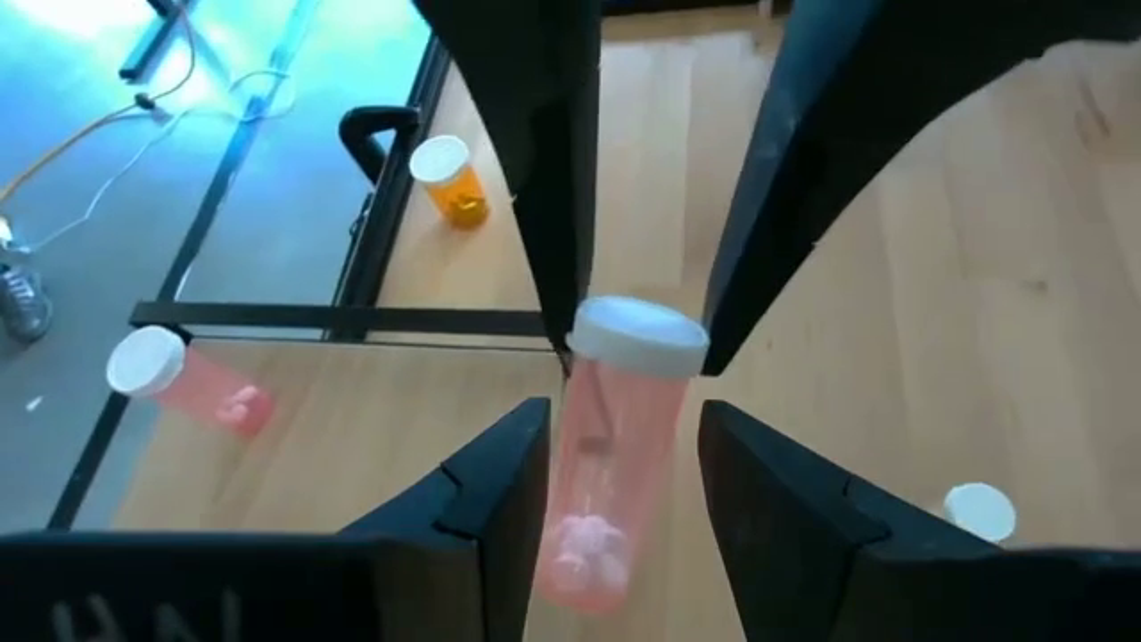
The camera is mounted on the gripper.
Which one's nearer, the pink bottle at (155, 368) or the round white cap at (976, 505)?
The pink bottle.
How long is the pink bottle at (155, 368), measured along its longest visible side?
About 6.8 cm.
